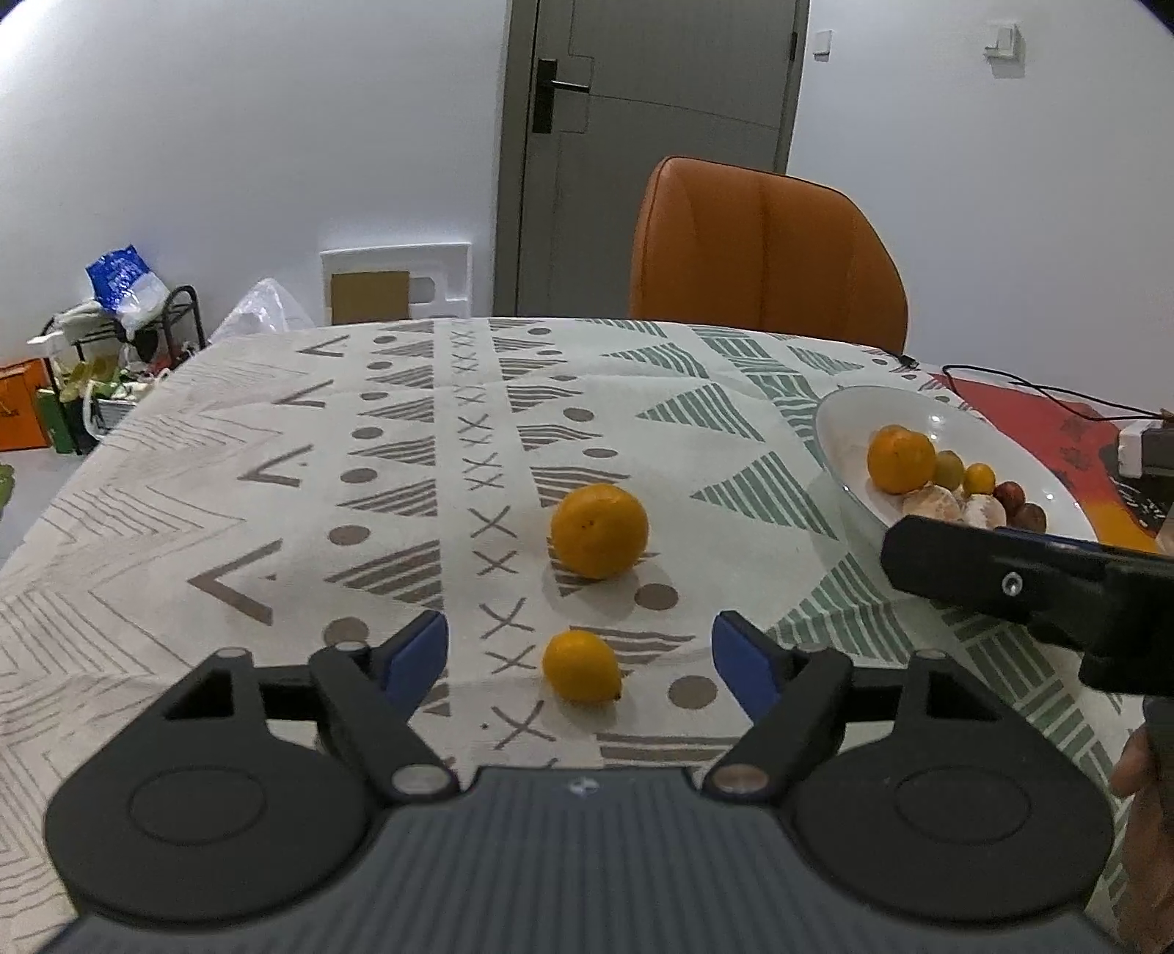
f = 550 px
Taking depth into account, the plate at 844,434 and the rack at 133,329 are 178.9 cm apart.
The larger orange at 599,530 sits 21.1 cm from the camera.
Side to side, the width of the small orange at 582,667 is about 2.6 cm.
From the red mat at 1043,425 to the orange chair at 763,249 it is 46.0 cm.
As the crow flies, the larger orange at 599,530 to the small orange at 582,667 is 5.7 cm.
